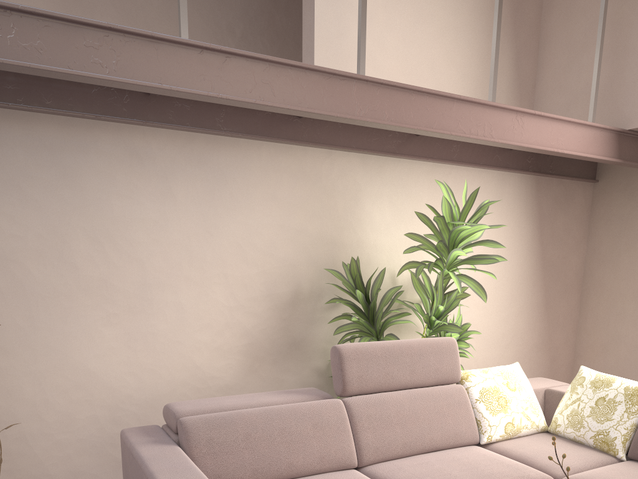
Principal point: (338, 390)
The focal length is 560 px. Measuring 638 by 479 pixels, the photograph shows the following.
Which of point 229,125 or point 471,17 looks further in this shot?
point 471,17

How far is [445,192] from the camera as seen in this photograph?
3312 millimetres

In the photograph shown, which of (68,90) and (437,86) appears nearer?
(68,90)

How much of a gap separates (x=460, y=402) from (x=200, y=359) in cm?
154

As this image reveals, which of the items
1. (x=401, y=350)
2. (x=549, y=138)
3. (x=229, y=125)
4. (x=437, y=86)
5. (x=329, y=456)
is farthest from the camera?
(x=437, y=86)

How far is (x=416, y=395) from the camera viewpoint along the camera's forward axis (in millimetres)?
2979

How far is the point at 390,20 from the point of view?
365 cm

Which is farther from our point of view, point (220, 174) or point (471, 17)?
point (471, 17)

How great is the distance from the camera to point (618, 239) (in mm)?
4603

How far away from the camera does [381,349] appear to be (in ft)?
9.55

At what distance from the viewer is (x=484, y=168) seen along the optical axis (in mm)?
4103

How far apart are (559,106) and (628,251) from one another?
1255 millimetres

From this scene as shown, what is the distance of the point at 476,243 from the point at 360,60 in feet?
3.86

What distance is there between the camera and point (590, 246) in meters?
4.83

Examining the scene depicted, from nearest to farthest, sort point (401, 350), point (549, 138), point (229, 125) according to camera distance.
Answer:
point (401, 350), point (229, 125), point (549, 138)

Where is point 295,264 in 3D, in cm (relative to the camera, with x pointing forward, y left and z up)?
(355, 27, 79)

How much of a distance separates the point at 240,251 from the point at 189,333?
574 mm

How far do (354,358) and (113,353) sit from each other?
136 cm

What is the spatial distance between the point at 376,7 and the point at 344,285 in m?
1.77

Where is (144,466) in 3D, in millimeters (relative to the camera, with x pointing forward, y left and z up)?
(2143, 733, -287)

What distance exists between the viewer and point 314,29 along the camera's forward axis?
342 centimetres

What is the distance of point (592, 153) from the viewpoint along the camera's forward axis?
3.67 meters

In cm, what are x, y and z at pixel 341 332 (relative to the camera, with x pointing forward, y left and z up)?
(361, -2, 37)
